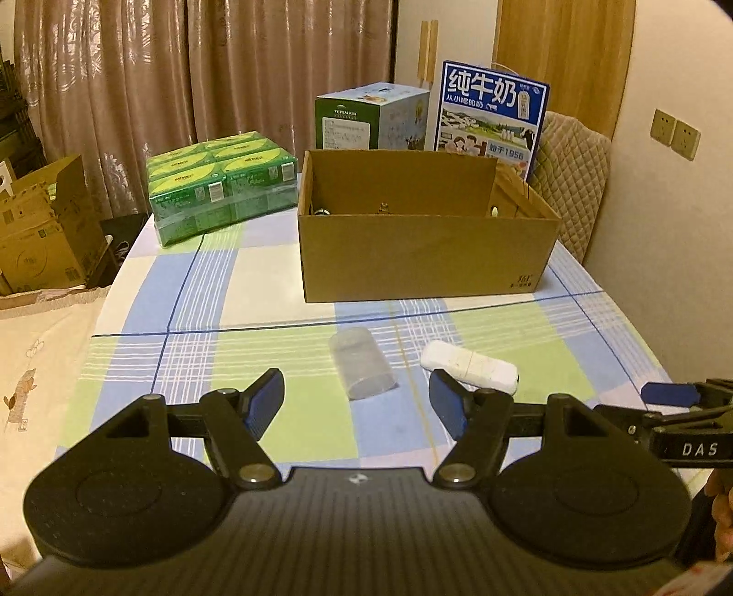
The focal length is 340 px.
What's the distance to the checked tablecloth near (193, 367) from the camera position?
From the viewpoint of this photo, the checked tablecloth near (193, 367) is 13.7 inches away.
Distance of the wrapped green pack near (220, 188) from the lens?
Measured from the camera, the wrapped green pack near (220, 188) is 20.0 inches away.
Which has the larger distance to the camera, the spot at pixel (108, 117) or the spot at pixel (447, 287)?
Between the spot at pixel (447, 287) and the spot at pixel (108, 117), the one that lies farther from the camera is the spot at pixel (108, 117).
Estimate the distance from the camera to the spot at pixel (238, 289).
The camera is separated from the spot at pixel (238, 289) by 17.7 inches.
